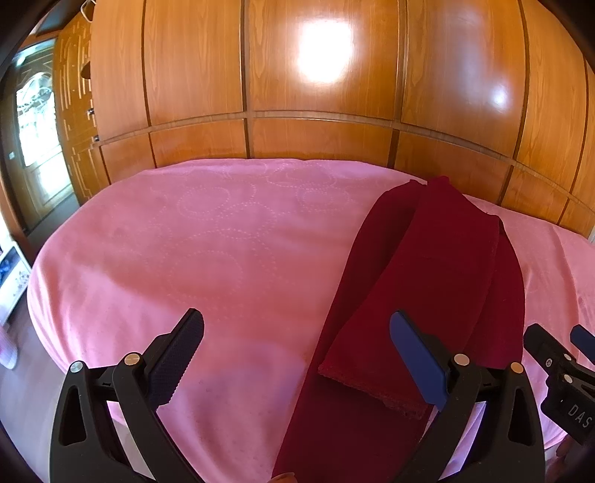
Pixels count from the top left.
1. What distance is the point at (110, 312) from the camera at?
around 7.7 inches
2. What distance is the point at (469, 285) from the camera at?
around 8.2 inches
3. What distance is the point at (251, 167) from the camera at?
around 19.1 inches
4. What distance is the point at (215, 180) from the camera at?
around 17.2 inches
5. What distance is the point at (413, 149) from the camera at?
around 17.5 inches
